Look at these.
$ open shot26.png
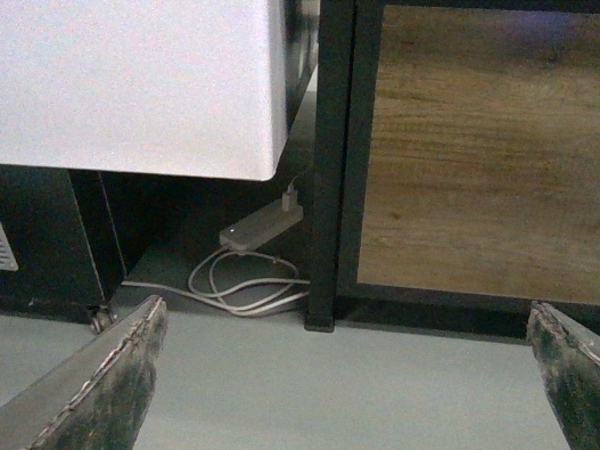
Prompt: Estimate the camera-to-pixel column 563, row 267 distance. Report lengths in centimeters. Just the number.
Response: 66.0

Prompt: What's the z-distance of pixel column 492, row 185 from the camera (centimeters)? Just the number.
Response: 60.6

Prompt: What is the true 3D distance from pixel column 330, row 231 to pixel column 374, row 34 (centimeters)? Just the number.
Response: 28.7

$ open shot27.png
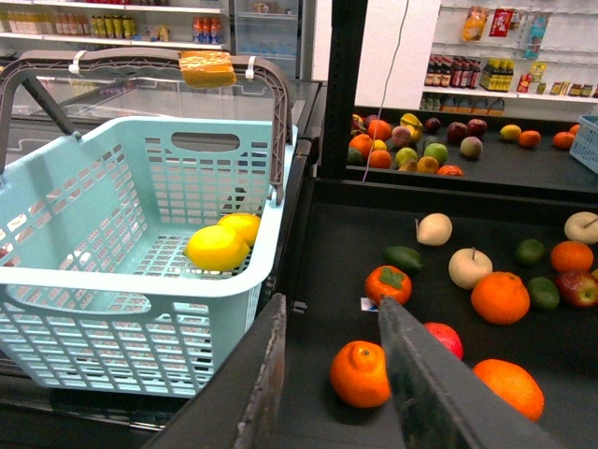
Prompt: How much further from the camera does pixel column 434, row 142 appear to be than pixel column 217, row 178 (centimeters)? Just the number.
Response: 83.2

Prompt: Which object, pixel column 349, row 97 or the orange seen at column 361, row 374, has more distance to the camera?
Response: pixel column 349, row 97

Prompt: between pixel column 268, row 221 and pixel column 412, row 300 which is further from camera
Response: pixel column 412, row 300

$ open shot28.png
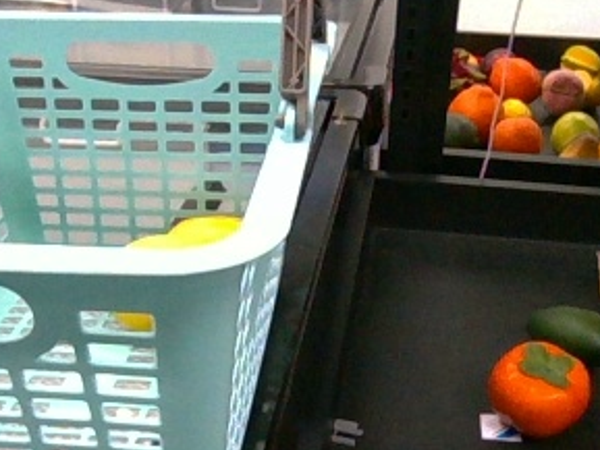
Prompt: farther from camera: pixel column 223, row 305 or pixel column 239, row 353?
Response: pixel column 239, row 353

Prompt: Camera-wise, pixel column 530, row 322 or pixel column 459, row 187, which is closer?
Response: pixel column 530, row 322

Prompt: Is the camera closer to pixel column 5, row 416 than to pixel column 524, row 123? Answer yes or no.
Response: Yes

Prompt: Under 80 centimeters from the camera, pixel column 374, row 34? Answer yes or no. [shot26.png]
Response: Yes

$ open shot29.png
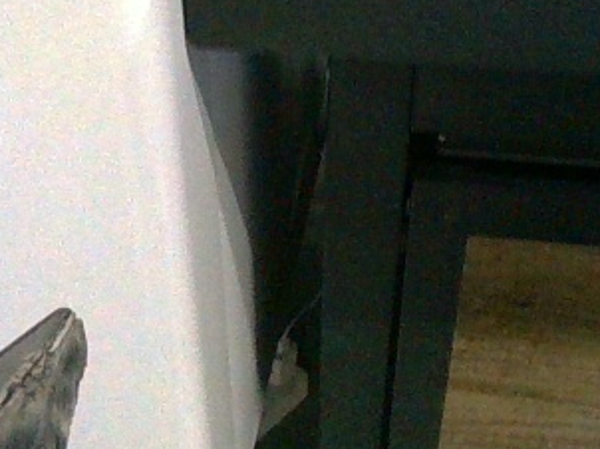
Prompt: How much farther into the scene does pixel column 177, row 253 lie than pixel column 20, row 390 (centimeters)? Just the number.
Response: 20.9

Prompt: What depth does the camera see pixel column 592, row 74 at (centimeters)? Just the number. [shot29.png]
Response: 23.2

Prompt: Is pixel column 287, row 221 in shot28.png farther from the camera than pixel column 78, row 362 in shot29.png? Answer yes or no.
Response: Yes

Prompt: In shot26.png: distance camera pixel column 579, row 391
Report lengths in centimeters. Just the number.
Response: 8.3

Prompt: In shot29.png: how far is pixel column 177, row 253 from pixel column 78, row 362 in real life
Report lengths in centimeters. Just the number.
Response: 19.3

